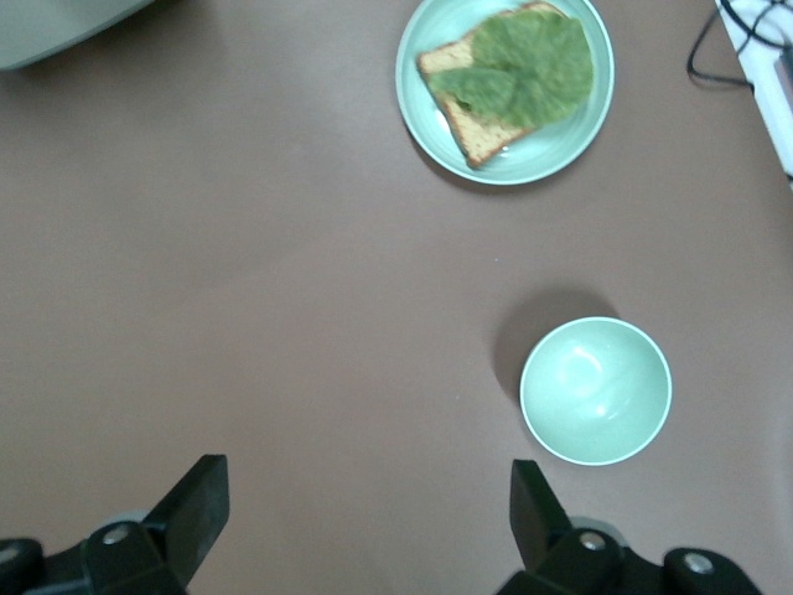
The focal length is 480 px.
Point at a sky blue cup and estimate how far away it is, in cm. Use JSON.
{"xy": [596, 381], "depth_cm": 47.3}
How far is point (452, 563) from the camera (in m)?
0.500
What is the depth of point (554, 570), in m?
0.092
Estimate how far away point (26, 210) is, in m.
0.485
